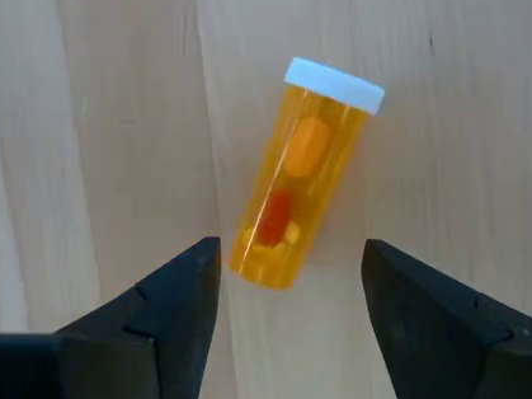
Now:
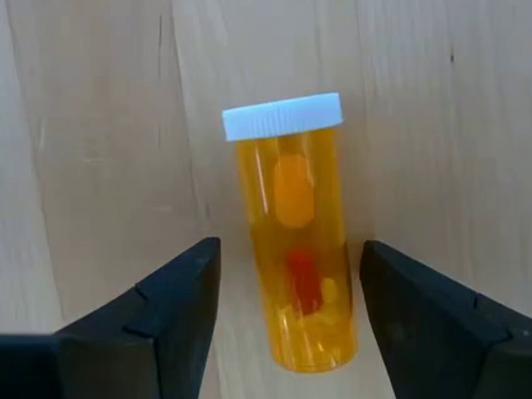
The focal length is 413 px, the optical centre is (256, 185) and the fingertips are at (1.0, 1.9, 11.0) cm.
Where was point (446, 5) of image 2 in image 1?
[426, 2]
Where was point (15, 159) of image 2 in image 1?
[61, 126]
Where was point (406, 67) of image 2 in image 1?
[392, 56]
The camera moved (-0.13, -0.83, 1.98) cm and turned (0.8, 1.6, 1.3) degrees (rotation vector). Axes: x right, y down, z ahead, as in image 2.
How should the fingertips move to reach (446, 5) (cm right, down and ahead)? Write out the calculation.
In image 1: (426, 2)
Lens distortion: small
With the camera's turn undone = (426, 2) rotated by (-0.8, -1.6, -1.3) degrees = (408, 7)
Parallax in x = 408 - 446 = -38 px
Pixels from centre = 408 - 256 = 152 px
Depth = (focal length * move right - pixels from centre * move ahead) / parallax = (413 * (-0.13) - 152 * 1.98) / (-38) = (-53.69 - 300.96) / (-38) = -354.65 / (-38) = 9.3 cm
Right of the camera = (x - centre x) * depth / focal length = (446 - 256) * 9.3 / 413 = 4.3 cm
Down from the camera = (y - centre y) * depth / focal length = (5 - 185) * 9.3 / 413 = -4.1 cm
Offset = (right, down, depth) - fingertips = (4.3, -4.1, 9.3) - (1.0, 1.9, 11.0) = (3.3, -6.0, -1.7) cm
Would closing now pinch that exact spot? no
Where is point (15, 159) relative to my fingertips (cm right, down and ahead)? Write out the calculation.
In image 1: (61, 126)
Lens distortion: small
With the camera's turn undone = (61, 126) rotated by (-0.8, -1.6, -1.3) degrees = (46, 136)
Parallax in x = 46 - 15 = 31 px
Pixels from centre = 46 - 256 = -210 px
Depth = (focal length * move right - pixels from centre * move ahead) / parallax = (413 * (-0.13) - (-210) * 1.98) / 31 = (-53.69 - (-415.8)) / 31 = 362.11 / 31 = 11.7 cm
Right of the camera = (x - centre x) * depth / focal length = (15 - 256) * 11.7 / 413 = -6.8 cm
Down from the camera = (y - centre y) * depth / focal length = (159 - 185) * 11.7 / 413 = -0.7 cm
Offset = (right, down, depth) - fingertips = (-6.8, -0.7, 11.7) - (1.0, 1.9, 11.0) = (-7.8, -2.6, 0.7) cm
Would closing now pinch that exact spot? no
